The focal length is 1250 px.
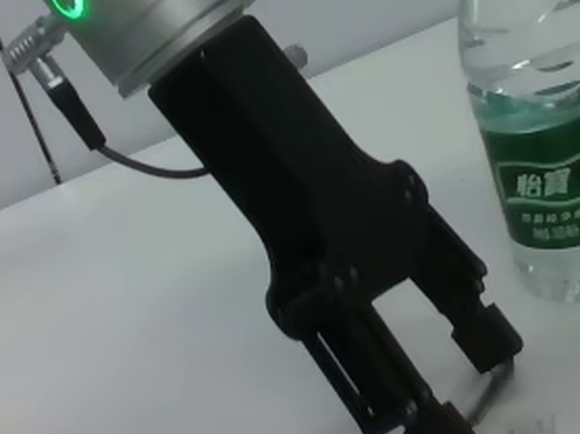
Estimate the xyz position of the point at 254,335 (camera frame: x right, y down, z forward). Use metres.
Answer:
(-0.016, 0.055, 0.594)

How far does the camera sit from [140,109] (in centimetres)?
90.9

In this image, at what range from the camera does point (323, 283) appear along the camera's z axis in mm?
385

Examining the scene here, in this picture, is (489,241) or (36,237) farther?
(36,237)

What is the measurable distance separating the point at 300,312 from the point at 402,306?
0.191 metres

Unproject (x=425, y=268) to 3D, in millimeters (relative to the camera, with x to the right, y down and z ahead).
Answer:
(48, 19, 446)

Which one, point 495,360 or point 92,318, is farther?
point 92,318

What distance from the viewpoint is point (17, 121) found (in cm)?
88.6

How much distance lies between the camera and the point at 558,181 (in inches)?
19.49

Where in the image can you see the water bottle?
[551, 125]

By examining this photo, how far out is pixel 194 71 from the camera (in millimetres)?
388

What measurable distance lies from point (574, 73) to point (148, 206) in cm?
37.6

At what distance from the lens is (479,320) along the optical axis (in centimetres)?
45.7

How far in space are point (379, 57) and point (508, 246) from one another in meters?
0.372

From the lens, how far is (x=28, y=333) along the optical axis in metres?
0.682

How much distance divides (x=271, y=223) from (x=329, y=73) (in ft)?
1.820

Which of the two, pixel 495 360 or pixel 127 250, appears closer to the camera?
pixel 495 360

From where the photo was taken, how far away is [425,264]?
44.4 cm
